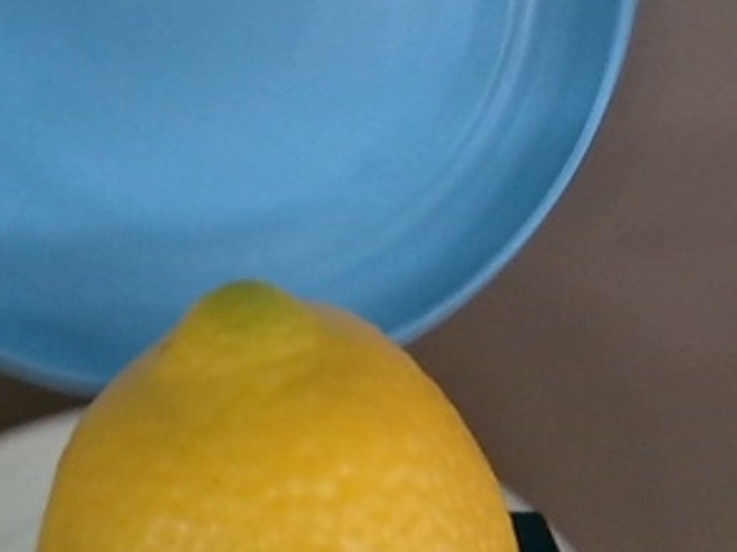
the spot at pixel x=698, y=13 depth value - 23.2 centimetres.
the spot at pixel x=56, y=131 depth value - 22.6 centimetres.
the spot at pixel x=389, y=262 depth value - 22.5 centimetres.
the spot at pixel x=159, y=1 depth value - 22.0 centimetres.
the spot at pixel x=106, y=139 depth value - 22.7 centimetres.
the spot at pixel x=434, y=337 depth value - 24.7 centimetres.
